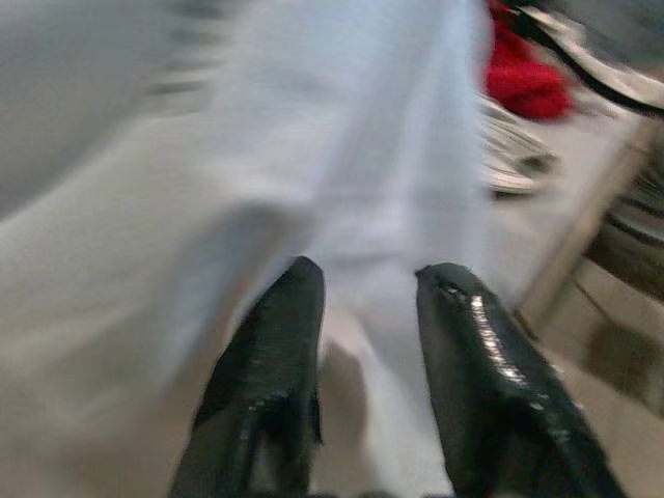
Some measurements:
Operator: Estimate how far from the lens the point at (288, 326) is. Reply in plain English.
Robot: Its depth is about 73 mm.
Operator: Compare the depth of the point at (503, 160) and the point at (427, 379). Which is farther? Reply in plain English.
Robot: The point at (503, 160) sits farther back.
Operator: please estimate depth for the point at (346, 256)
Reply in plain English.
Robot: 115 mm, roughly.
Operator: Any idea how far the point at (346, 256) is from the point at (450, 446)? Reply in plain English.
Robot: Somewhere around 55 mm.
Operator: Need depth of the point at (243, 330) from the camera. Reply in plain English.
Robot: Somewhere near 73 mm.
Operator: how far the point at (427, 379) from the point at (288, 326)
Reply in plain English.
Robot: ~36 mm
